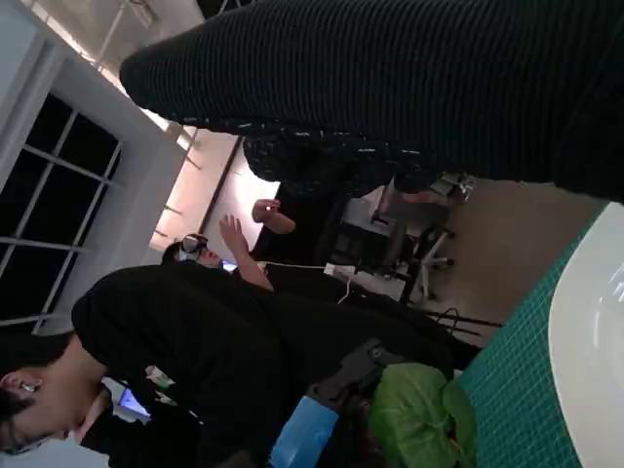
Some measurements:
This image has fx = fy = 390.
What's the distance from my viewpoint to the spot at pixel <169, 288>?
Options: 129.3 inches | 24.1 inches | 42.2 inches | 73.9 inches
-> 24.1 inches
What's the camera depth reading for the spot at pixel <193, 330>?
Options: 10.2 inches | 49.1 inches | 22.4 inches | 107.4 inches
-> 22.4 inches
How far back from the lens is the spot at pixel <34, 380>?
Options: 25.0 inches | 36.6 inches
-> 25.0 inches
